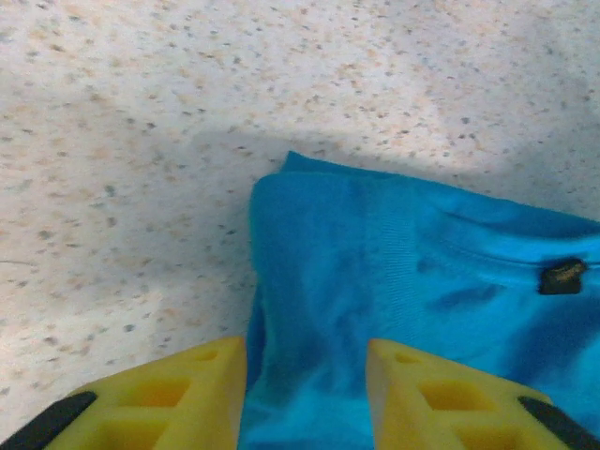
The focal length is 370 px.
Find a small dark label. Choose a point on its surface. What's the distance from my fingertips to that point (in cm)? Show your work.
Where the fingertips would meet: pixel (304, 358), depth: about 9.3 cm
Small dark label: pixel (561, 278), depth: about 14.7 cm
Forward = object depth - fingertip depth = 14.7 - 9.3 = 5.4 cm
Right of the fingertips: about 10.5 cm
Down from the fingertips: about -1.2 cm
Distance = sqrt(forward^2 + right^2 + down^2) = sqrt(5.4^2 + 10.5^2 + (-1.2)^2) = 11.9 cm
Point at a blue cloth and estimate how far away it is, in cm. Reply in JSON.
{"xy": [429, 266], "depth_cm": 14.3}
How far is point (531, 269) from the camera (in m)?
0.15
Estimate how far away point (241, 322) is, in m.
0.15
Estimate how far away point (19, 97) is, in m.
0.13
